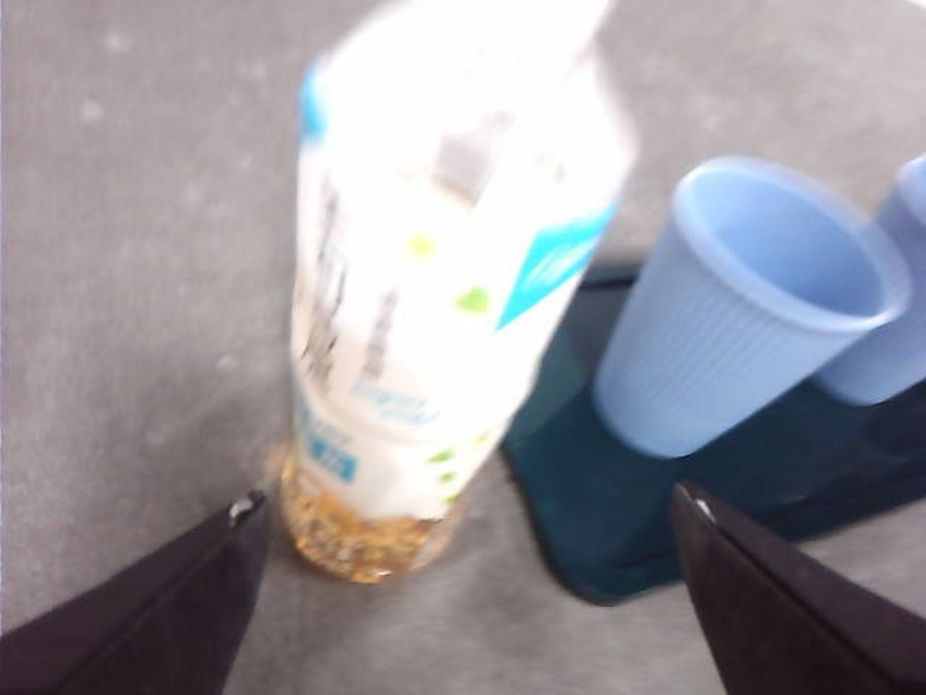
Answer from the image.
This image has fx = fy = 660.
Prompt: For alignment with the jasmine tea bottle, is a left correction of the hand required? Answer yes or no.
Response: yes

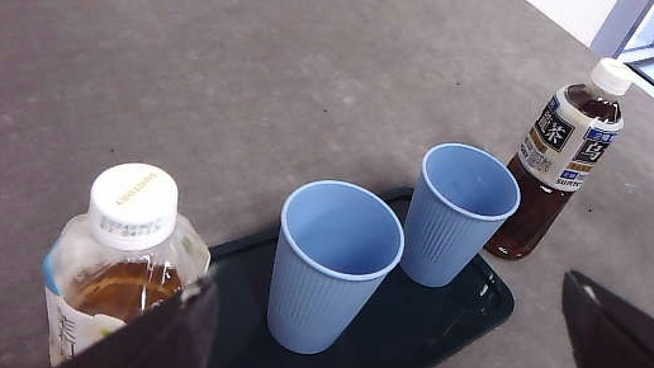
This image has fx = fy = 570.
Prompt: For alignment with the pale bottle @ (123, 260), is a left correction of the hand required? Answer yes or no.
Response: yes

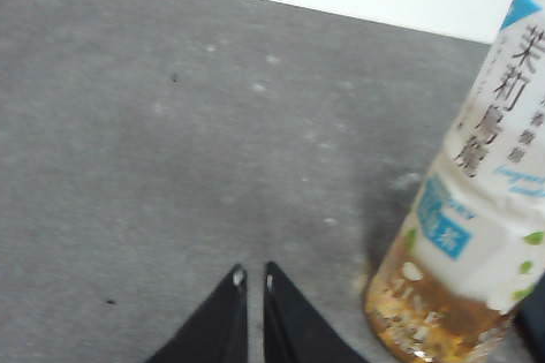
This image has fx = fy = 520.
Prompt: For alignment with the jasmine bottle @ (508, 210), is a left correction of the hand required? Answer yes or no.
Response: no

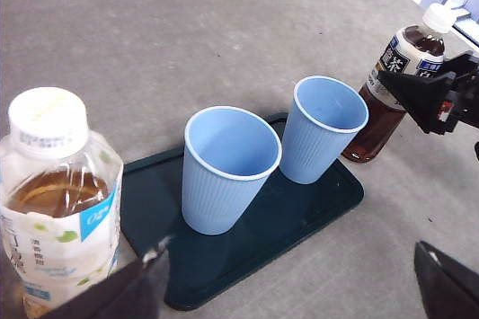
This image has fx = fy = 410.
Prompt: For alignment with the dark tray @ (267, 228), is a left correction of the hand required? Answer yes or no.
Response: yes

